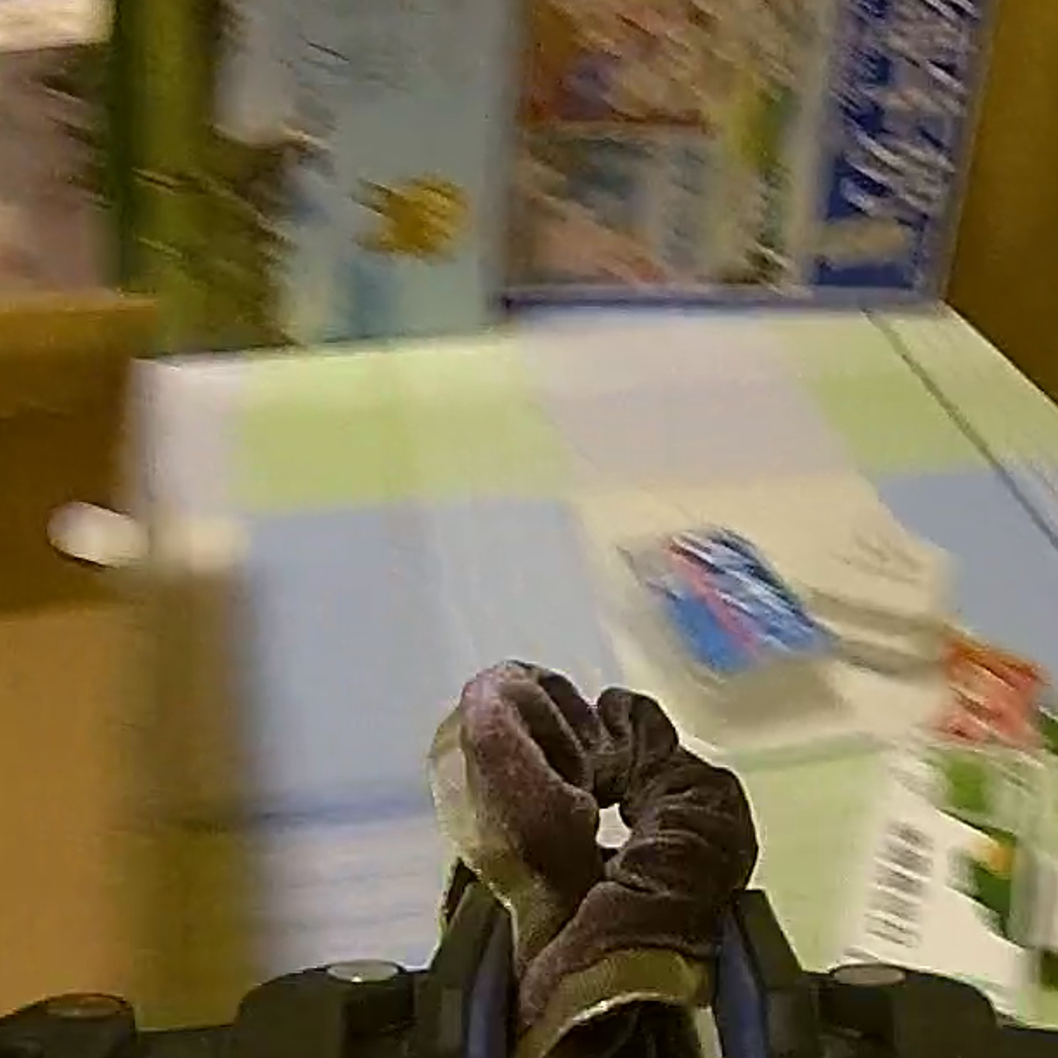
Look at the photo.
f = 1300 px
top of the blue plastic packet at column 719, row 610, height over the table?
~1.2 inches.
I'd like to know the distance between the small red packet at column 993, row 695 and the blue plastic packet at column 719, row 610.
~4.3 inches.
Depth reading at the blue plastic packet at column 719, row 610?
~18.5 inches.
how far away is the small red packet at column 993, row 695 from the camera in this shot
~18.6 inches.
